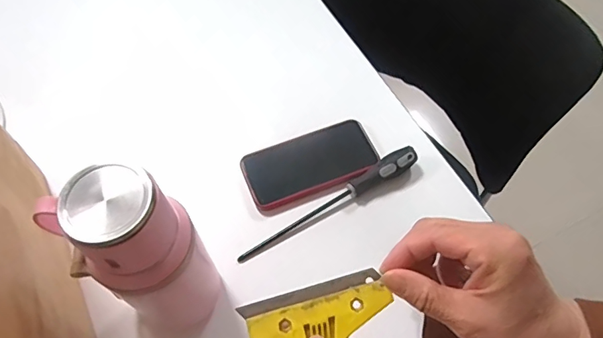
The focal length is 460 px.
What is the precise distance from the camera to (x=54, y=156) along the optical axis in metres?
0.57

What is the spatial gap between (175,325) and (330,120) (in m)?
0.31

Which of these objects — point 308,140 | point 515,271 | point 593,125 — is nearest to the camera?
point 515,271

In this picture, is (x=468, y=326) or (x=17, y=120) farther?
(x=17, y=120)

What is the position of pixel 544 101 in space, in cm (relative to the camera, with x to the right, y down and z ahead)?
(36.0, -10.0, 67.7)

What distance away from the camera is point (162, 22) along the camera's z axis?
734 millimetres

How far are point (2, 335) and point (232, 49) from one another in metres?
0.50

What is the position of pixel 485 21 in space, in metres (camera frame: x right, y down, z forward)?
(0.281, -0.226, 0.697)

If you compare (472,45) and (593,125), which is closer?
(472,45)

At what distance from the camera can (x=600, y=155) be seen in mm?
1648

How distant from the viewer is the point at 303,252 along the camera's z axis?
20.60 inches

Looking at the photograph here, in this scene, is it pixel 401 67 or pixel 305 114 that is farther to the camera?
pixel 401 67

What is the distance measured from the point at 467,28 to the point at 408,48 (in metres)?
0.12

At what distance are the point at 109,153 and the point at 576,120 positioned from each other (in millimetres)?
1680

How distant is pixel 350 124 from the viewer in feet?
1.88

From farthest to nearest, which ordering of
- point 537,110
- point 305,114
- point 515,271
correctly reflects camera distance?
1. point 537,110
2. point 305,114
3. point 515,271

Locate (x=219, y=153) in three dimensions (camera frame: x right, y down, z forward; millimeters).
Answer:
(-107, -21, 608)

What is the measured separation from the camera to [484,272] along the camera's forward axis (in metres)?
0.26

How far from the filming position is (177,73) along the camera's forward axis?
26.85 inches

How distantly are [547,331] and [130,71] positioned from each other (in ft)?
2.05

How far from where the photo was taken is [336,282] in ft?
1.04

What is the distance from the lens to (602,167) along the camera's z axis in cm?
164.1

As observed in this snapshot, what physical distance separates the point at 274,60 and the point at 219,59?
8.4 cm
